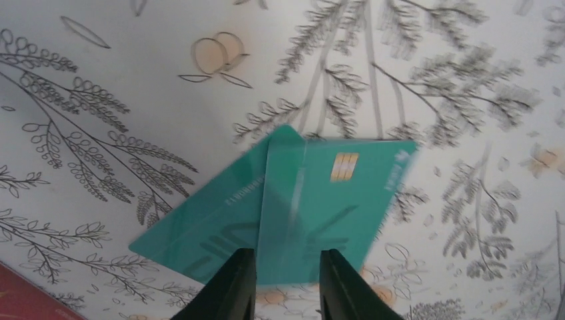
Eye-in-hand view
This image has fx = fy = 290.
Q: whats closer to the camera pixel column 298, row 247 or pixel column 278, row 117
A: Pixel column 278, row 117 is closer to the camera.
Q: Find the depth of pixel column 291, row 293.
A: Depth: 15.3 centimetres.
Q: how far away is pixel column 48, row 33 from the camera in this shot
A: That's 6.9 centimetres.
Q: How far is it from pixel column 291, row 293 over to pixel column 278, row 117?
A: 10.6 centimetres
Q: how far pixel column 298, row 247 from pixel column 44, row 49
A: 11.1 centimetres or so.
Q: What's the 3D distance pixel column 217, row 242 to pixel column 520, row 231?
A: I get 14.7 centimetres.
